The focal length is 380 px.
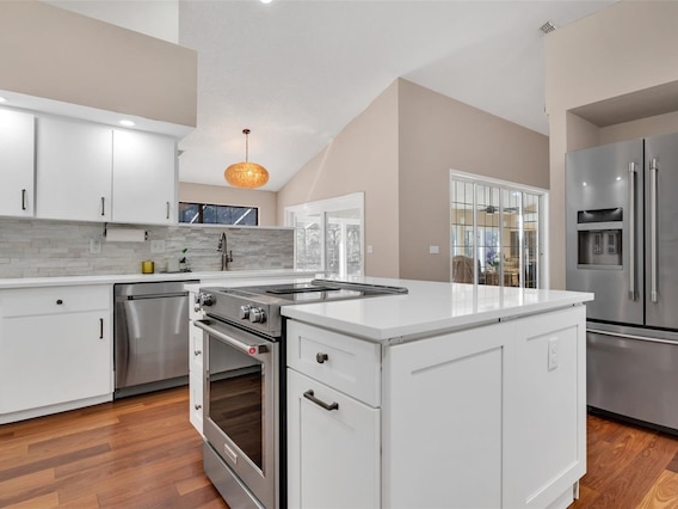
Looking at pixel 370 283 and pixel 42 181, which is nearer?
pixel 370 283

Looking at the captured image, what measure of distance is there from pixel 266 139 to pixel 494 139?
11.3 ft

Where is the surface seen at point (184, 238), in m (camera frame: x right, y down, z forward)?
(-1.58, -0.16, 3.91)

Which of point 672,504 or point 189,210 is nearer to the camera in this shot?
point 672,504

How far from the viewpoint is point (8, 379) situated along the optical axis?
2.53m

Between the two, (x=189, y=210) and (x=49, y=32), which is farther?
(x=189, y=210)

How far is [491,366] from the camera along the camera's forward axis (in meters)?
1.26

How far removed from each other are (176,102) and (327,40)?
1749 mm

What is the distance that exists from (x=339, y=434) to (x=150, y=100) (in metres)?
3.04

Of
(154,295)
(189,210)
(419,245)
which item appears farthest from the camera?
(189,210)

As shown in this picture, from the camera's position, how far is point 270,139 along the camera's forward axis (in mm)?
5866

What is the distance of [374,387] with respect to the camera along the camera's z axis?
99cm

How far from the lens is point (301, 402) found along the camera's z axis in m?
1.27

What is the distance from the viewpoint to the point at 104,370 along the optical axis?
9.37 ft

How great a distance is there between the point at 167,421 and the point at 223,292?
4.63ft

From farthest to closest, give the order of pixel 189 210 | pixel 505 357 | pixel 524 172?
pixel 189 210
pixel 524 172
pixel 505 357

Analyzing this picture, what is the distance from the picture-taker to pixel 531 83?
15.7 ft

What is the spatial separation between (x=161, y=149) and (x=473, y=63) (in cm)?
362

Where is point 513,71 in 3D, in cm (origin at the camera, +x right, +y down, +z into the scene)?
(214, -224, 459)

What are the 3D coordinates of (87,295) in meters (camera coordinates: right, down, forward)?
(-1.84, 0.30, 2.81)

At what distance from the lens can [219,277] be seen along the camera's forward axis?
3526 millimetres

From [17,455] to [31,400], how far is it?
1.80 ft

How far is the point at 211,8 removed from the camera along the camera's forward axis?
349 cm
